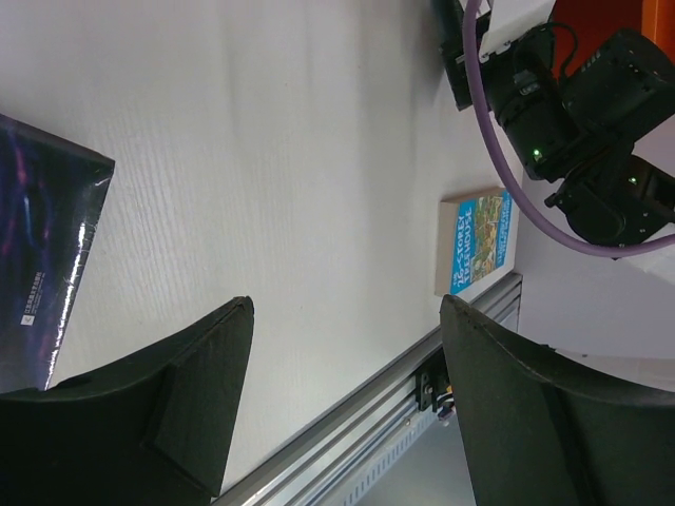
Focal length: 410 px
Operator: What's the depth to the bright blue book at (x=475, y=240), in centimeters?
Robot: 58.3
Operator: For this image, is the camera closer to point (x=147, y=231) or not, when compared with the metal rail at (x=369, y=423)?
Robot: Yes.
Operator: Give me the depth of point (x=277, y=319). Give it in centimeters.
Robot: 35.2
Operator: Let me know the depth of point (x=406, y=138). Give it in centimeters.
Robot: 44.7
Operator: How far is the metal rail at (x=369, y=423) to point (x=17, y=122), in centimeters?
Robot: 44.9
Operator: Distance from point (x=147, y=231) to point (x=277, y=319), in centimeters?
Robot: 13.8
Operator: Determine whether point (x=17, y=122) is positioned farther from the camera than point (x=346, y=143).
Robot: No.
